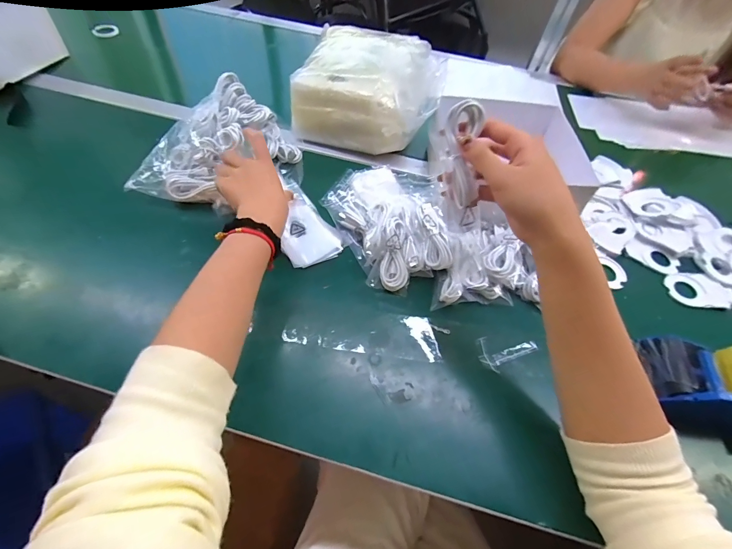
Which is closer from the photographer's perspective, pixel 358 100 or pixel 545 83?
pixel 358 100

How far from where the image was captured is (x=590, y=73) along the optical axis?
2.844ft

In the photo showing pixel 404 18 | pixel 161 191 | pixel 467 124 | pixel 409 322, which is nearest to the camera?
pixel 467 124

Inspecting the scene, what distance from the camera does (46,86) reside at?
0.63 metres

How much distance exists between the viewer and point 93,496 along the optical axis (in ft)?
0.57

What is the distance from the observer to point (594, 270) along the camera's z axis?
0.28 metres

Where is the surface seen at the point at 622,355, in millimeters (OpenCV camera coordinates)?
(212, 67, 286)

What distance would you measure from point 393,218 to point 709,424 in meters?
0.42

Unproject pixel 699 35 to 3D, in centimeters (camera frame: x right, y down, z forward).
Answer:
(81.0, -58.0, 84.2)

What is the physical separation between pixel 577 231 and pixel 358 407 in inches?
10.69

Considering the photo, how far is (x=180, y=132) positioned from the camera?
20.42 inches

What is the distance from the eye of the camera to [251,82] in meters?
2.11

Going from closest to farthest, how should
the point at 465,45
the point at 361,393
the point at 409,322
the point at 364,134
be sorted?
the point at 361,393 → the point at 409,322 → the point at 364,134 → the point at 465,45

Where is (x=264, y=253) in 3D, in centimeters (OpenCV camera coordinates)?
(-10.9, -2.2, 37.1)

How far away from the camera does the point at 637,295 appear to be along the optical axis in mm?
475

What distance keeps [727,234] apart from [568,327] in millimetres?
466

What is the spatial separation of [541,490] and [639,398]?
0.13 m

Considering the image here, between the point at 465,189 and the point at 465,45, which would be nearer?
the point at 465,189

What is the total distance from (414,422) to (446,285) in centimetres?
17.0

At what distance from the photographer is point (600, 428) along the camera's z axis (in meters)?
0.29

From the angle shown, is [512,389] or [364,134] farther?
[364,134]

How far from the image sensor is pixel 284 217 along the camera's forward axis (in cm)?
40.2

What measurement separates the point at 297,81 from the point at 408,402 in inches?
19.27
